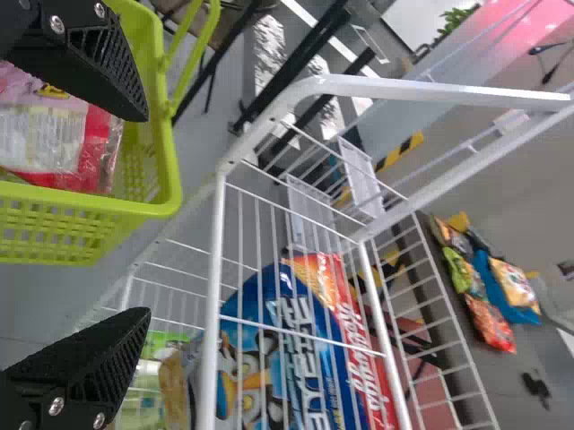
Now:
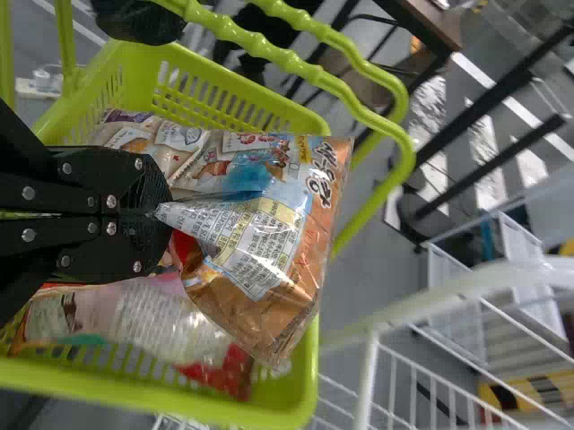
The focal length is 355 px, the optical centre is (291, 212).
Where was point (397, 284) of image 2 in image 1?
[263, 213]
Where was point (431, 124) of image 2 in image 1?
[275, 67]
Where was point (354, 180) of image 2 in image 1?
[209, 123]
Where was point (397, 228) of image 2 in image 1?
[256, 165]
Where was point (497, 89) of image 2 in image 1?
[319, 27]
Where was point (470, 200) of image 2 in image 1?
[317, 135]
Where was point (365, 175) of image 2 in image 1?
[218, 117]
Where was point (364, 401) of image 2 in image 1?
[217, 213]
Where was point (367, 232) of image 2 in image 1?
hidden
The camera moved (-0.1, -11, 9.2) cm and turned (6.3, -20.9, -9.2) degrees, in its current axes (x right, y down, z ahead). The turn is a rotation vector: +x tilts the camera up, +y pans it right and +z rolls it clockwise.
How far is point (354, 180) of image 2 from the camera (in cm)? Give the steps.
Match in image 1: (209, 123)
Lens distortion: small
Without the rotation = (209, 123) rotated by (-6.3, 20.9, 9.2) degrees = (352, 163)
Shift in y = 163 - 180 = -17 px
Pixels from centre = 163 - 212 = -49 px
Depth = (focal length * move down - pixels from centre * move ahead) / shift = (355 * (-11) - (-49) * 9.2) / (-17) = (-3905 - (-450.8)) / (-17) = -3454.2 / (-17) = 203.2 cm
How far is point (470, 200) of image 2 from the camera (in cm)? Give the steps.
Match in image 1: (317, 135)
Lens distortion: small
Without the rotation = (317, 135) rotated by (-6.3, 20.9, 9.2) degrees = (465, 186)
Shift in y = 186 - 200 = -14 px
Pixels from centre = 186 - 212 = -26 px
Depth = (focal length * move down - pixels from centre * move ahead) / shift = (355 * (-11) - (-26) * 9.2) / (-14) = (-3905 - (-239.2)) / (-14) = -3665.8 / (-14) = 261.8 cm
